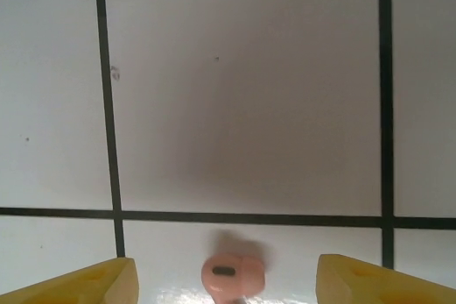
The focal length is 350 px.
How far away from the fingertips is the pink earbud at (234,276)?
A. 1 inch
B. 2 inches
A
